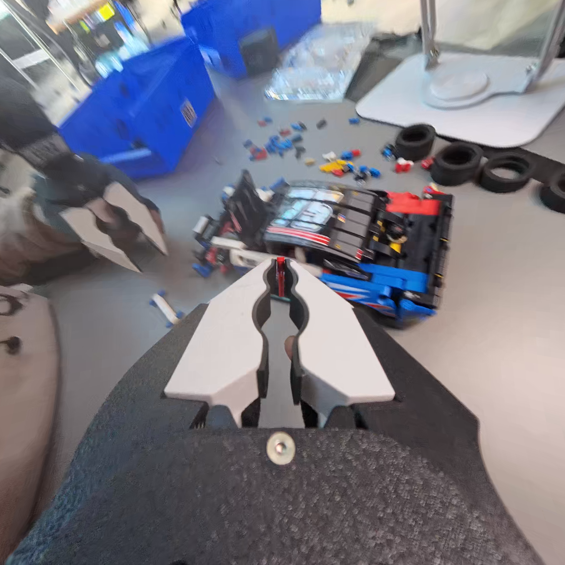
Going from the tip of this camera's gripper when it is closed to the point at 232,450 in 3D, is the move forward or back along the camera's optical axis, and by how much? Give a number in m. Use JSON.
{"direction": "back", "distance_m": 0.104}

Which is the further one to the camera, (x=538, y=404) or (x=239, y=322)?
(x=538, y=404)

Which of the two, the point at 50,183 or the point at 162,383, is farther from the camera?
the point at 50,183

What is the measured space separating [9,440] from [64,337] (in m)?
0.13

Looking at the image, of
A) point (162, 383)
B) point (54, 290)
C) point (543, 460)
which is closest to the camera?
point (162, 383)

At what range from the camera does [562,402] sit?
156 millimetres

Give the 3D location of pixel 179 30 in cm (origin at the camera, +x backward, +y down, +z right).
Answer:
(-356.8, -378.9, -155.2)

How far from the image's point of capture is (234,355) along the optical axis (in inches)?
2.93

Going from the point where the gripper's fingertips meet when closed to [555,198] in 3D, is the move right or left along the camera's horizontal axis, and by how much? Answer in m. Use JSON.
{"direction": "right", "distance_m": 0.241}

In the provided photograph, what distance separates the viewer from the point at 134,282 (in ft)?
1.10

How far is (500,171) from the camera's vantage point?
24.8 centimetres

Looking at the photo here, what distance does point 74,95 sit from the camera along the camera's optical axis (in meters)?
3.36

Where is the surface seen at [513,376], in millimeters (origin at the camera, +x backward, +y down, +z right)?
(-170, 67, 165)

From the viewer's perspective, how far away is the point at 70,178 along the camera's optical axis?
26.6 cm

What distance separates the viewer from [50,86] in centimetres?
367.5

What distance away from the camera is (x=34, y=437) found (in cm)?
24.1

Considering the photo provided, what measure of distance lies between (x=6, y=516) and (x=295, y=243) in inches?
13.26

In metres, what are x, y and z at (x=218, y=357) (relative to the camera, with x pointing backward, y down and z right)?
(-0.074, 0.023, -0.020)

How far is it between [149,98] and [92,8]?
2.62m

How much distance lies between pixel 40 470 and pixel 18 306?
0.23m

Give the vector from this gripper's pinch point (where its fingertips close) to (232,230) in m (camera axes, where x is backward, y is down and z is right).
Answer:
(-0.136, -0.049, -0.060)

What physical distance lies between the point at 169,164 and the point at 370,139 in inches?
13.57

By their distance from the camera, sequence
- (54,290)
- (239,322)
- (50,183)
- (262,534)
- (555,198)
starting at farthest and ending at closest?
1. (54,290)
2. (50,183)
3. (555,198)
4. (239,322)
5. (262,534)

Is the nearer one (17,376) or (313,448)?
(313,448)

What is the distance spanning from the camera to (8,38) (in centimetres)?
331.4

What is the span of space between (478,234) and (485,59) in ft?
0.98

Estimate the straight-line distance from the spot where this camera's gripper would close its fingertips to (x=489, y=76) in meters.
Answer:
0.40
